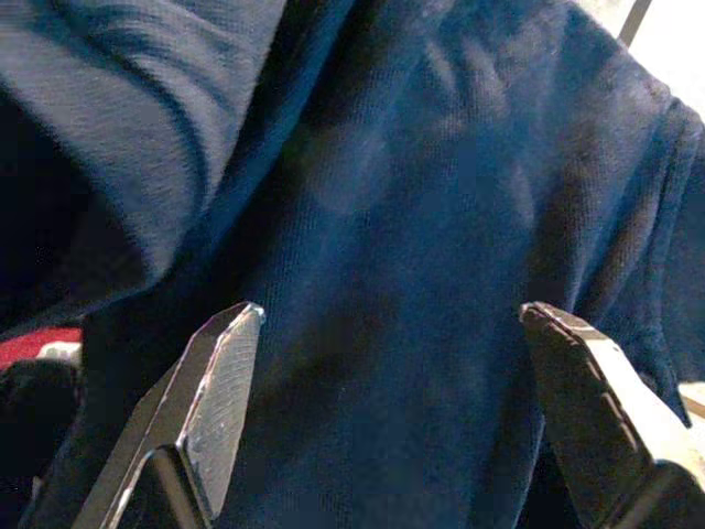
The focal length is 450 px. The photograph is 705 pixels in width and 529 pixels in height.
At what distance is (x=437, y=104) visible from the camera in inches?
5.43

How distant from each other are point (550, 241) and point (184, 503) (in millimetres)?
123

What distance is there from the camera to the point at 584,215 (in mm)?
145

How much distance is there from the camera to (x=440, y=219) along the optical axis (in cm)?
13.7

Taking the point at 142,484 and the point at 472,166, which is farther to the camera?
the point at 472,166

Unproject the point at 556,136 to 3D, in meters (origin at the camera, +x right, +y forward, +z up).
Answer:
(0.067, 0.155, 0.044)

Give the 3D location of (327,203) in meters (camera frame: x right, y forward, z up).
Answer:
(-0.009, 0.121, 0.016)

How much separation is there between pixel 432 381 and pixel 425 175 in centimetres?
6.2

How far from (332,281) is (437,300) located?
3.3cm

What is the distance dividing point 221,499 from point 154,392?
23mm

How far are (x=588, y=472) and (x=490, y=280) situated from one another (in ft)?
0.232

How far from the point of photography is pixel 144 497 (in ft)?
0.201

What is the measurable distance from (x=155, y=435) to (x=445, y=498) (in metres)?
0.096

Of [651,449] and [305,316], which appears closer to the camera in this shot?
[651,449]

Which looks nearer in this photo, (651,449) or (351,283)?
(651,449)

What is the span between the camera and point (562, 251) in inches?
5.60

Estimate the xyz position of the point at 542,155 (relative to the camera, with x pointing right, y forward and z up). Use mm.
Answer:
(61, 152, 36)

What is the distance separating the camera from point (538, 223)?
14.5cm

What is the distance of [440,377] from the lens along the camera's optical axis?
0.133 meters

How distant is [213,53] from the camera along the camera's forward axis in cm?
8.3

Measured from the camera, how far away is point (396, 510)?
12.7cm
